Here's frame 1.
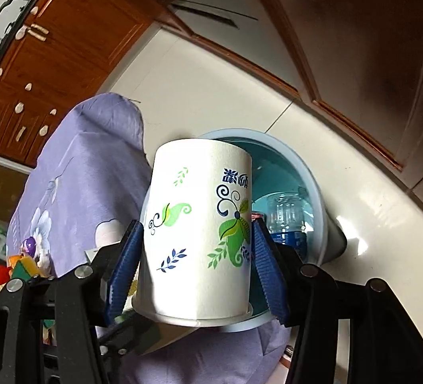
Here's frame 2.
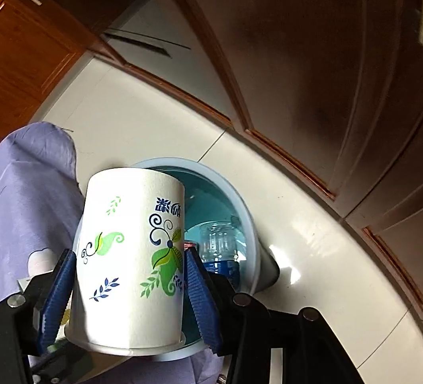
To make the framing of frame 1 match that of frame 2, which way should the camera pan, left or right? right
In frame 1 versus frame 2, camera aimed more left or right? left
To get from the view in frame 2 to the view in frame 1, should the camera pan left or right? left
